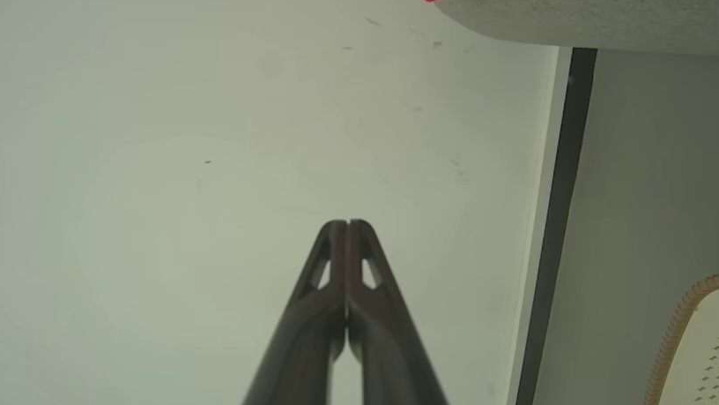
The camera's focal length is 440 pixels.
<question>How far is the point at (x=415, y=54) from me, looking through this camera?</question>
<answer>~60.4 centimetres.</answer>
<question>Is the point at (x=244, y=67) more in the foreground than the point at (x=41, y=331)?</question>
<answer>Yep.</answer>
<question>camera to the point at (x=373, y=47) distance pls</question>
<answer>~59.5 centimetres.</answer>
